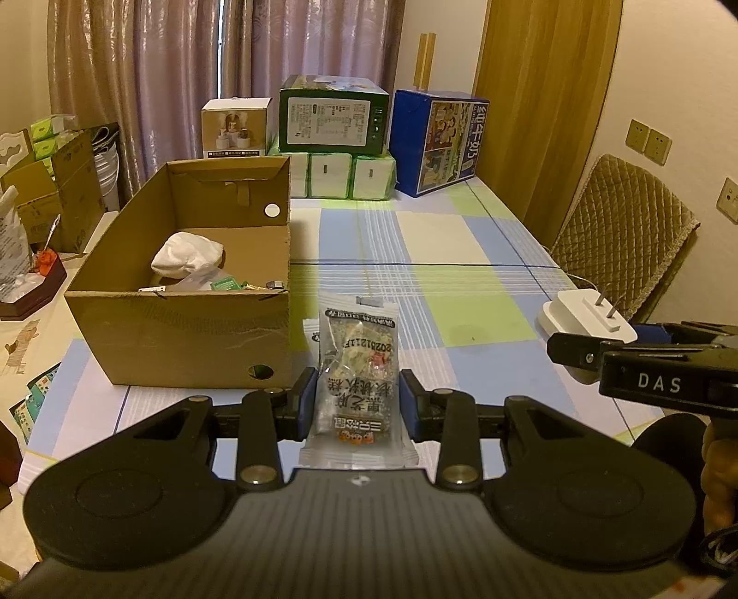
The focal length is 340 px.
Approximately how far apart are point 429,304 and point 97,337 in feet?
1.346

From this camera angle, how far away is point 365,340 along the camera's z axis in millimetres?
154

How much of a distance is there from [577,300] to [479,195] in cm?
67.8

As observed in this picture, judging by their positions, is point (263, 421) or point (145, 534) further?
point (263, 421)

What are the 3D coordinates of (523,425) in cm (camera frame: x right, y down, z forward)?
(4.1, 3.4, 7.6)

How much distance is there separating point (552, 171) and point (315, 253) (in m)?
0.904

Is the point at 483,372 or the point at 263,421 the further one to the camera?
the point at 483,372

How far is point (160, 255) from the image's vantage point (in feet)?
1.373

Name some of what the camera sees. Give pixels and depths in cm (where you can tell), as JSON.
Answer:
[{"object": "clear snack packet", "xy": [358, 369]}, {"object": "green carton", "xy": [332, 115], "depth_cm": 58.1}, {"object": "blue milk carton", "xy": [438, 143], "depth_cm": 69.0}, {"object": "open cardboard box", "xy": [185, 332], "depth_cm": 26.9}, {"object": "quilted chair", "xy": [618, 231], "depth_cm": 79.7}, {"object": "small white box", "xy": [235, 122], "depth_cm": 58.4}]

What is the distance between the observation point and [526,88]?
2.538 ft

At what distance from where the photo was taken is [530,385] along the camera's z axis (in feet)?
1.226

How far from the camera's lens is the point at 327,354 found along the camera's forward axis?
5.83 inches

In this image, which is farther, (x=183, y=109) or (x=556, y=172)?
(x=183, y=109)

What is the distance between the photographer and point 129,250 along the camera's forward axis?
1.204ft

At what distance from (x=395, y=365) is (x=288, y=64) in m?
1.625

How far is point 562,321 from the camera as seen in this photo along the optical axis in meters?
0.191

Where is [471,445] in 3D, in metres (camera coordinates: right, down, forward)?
(0.025, 0.035, 0.070)

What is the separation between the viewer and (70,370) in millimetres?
301
